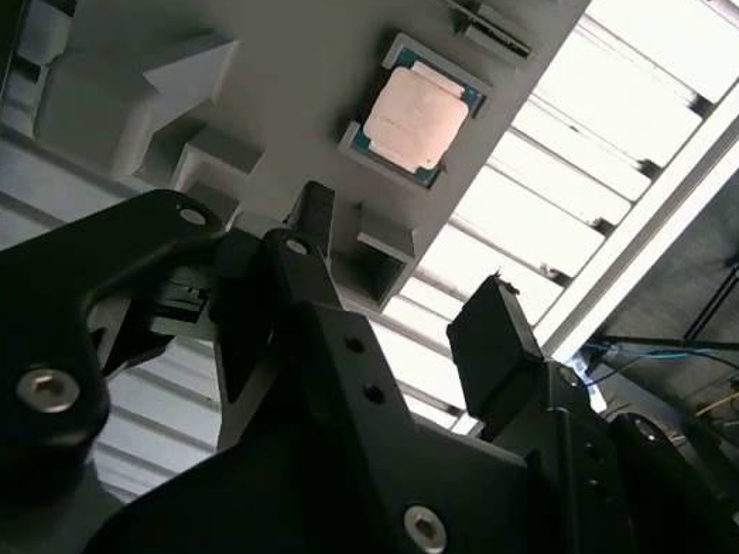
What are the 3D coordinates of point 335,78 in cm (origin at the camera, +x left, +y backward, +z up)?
(1.7, -28.5, 10.1)

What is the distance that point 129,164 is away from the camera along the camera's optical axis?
0.168 m

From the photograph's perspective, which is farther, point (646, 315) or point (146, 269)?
point (646, 315)

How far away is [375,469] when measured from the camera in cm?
6.6

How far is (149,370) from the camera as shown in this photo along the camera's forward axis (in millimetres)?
375

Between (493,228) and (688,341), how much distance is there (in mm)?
1081

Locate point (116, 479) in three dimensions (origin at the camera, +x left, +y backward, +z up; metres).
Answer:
(0.193, -0.420, -0.155)

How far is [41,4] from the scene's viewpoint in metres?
0.274

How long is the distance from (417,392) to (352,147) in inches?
7.03

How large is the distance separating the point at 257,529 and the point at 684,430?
1.624 m

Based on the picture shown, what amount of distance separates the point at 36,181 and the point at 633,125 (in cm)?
33.4

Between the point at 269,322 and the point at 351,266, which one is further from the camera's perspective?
the point at 351,266

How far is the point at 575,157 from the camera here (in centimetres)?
31.0

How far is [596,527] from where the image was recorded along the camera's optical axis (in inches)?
2.95

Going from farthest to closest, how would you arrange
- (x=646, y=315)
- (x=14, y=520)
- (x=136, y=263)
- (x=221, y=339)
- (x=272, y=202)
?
(x=646, y=315) → (x=272, y=202) → (x=221, y=339) → (x=136, y=263) → (x=14, y=520)

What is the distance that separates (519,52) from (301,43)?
105 mm

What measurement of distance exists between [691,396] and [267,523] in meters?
1.592

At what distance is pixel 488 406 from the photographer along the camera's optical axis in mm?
129

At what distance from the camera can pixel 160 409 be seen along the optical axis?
38.9 centimetres

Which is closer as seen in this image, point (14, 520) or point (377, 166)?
point (14, 520)

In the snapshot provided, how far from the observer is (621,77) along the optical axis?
29.1 centimetres

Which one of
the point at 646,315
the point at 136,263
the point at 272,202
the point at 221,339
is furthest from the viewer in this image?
the point at 646,315

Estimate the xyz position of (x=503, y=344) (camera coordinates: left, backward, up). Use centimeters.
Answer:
(-3.2, -13.2, -1.6)
